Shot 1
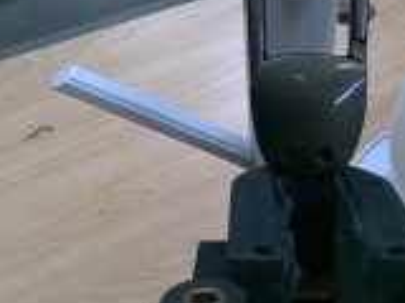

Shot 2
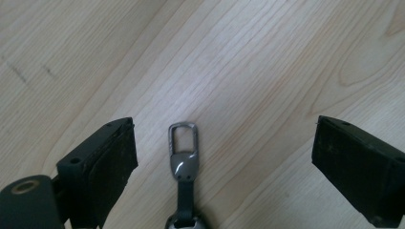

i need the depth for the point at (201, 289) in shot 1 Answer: 0.075m
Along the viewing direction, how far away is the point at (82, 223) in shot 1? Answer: 0.313m
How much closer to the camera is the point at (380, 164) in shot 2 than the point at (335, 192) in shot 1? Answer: 0.042m
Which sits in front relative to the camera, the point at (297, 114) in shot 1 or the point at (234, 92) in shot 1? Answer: the point at (297, 114) in shot 1
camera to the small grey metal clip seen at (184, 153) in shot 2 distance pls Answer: 0.152m
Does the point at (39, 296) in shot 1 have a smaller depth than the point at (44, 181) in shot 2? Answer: no
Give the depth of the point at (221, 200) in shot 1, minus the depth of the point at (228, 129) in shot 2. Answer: 0.166m
